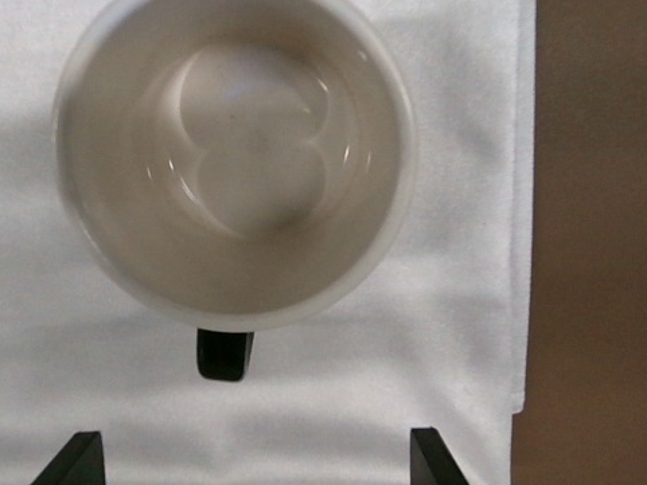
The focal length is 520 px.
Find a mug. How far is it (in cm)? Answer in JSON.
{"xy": [233, 128], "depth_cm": 21.3}
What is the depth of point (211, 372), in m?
0.21
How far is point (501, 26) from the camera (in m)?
0.20
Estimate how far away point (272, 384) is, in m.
0.23
